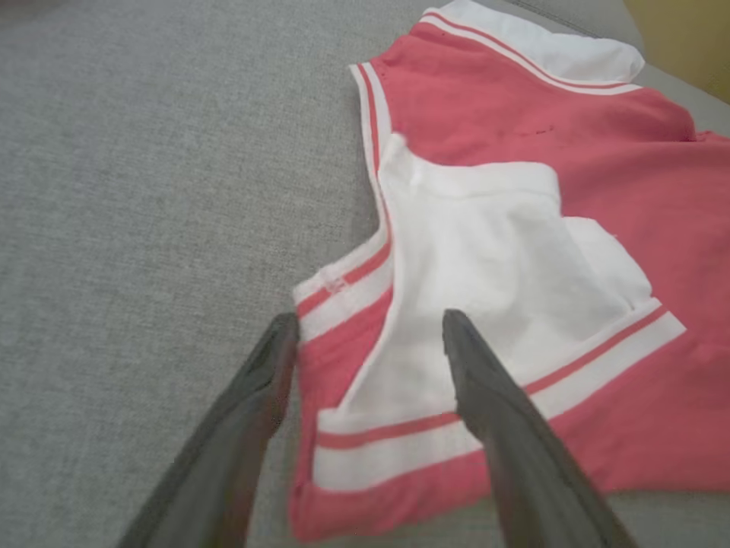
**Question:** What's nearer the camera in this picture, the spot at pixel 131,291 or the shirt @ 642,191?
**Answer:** spot at pixel 131,291

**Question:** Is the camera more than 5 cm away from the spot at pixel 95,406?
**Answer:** Yes.

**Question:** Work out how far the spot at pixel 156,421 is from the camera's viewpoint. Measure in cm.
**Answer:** 10.7

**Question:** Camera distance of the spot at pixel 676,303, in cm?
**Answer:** 17.2

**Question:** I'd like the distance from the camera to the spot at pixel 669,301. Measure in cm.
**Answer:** 17.1

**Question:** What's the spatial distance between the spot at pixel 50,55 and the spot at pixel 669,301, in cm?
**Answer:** 29.4

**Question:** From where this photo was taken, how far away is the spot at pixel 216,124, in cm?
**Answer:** 15.4

